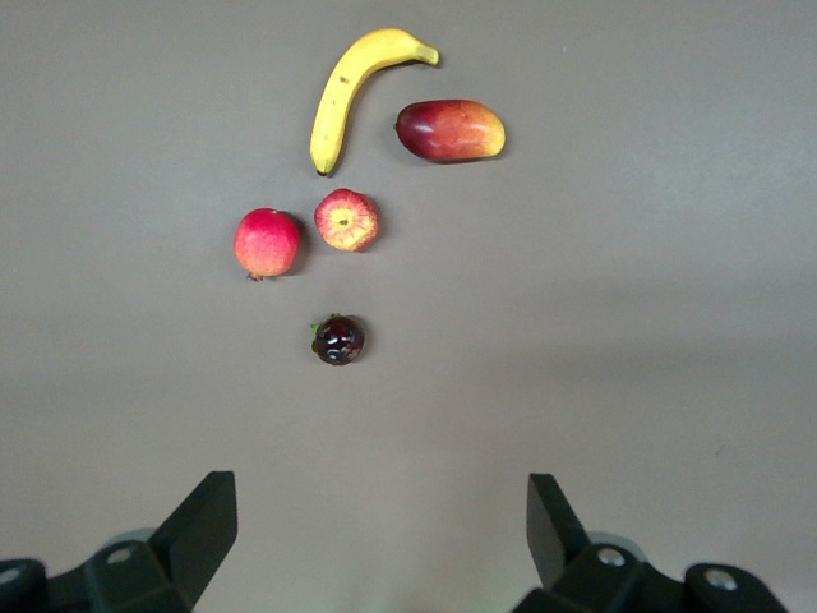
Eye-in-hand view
Toward the apple at (347,217), the plain red fruit at (268,236) needs a camera-frame move of 90 millimeters to the right, 20 millimeters up and 7 millimeters back.
The apple is the target; the vertical direction the banana needs to travel in the image is down.
Shifting the dark round fruit at (338,335) onto where the banana at (384,47) is means going, along the camera's axes, 57 millimeters to the right, 320 millimeters up and 44 millimeters back.
